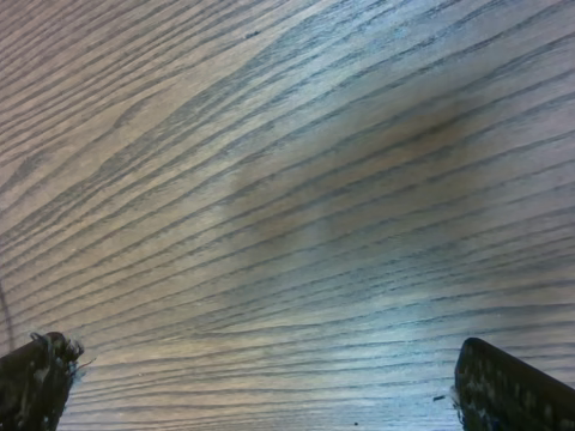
Straight-line distance, the surface at (280, 103) to the surface at (538, 85)? Roughly is fine.
9 cm.

distance from the surface at (125, 22) to the surface at (294, 405)? Roughly is fine.
20 cm.

Which sits further from the lens, the surface at (19, 55) or the surface at (538, 85)?
The surface at (19, 55).

Let me know the depth of the surface at (415, 304). Roughly is fine.
17 cm.

